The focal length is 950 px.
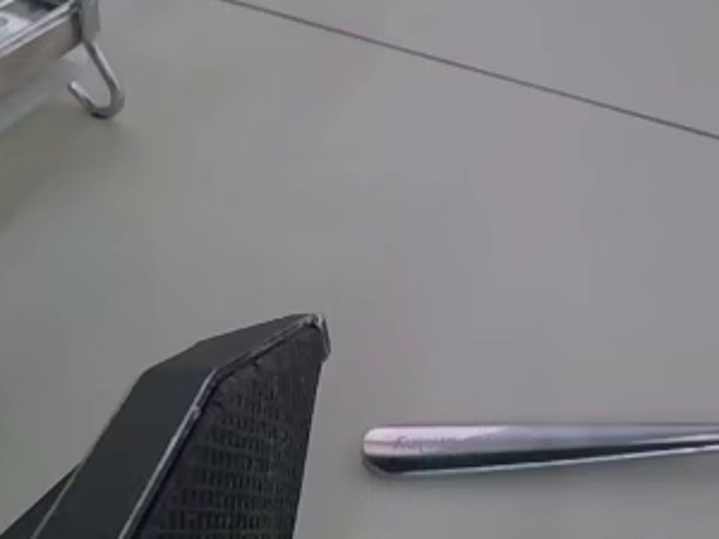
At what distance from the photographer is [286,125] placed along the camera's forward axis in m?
0.280

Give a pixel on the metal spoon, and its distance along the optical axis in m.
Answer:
[708,437], 0.205 m

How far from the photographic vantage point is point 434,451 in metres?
0.198

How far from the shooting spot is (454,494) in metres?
0.192

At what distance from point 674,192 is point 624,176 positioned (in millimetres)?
16

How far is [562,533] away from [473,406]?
3.5 centimetres

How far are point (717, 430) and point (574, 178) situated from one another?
9.6cm

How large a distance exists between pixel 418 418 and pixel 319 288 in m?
0.045

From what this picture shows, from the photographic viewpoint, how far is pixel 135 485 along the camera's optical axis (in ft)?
0.222

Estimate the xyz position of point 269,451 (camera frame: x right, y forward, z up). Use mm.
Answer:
(-8, 88, -17)

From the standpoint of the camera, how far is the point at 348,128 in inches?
11.11

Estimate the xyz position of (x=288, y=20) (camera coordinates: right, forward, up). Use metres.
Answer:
(-0.023, 0.323, 0.083)

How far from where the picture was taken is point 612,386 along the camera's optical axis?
0.705 ft

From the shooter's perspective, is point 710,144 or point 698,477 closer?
point 698,477

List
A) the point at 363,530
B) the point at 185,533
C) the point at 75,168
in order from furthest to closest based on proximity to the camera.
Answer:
1. the point at 75,168
2. the point at 363,530
3. the point at 185,533

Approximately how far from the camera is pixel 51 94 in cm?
27.9

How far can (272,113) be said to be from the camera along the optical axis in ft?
0.929

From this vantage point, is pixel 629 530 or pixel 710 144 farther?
pixel 710 144
